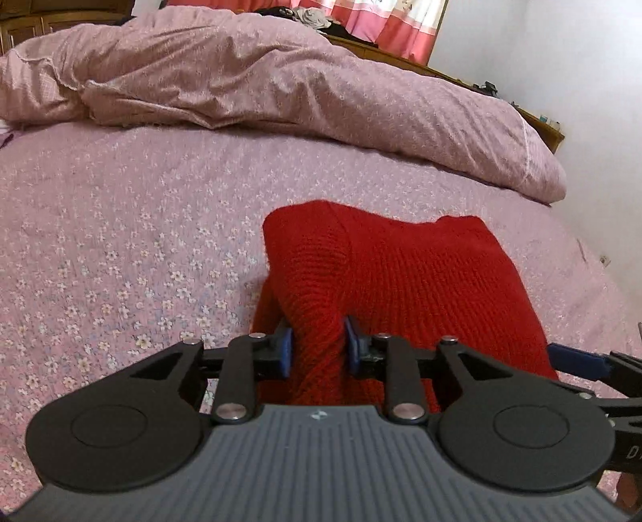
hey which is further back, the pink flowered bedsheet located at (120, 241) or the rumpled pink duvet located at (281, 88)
the rumpled pink duvet
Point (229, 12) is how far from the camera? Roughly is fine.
around 79 centimetres
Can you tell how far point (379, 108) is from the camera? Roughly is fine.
around 57 centimetres
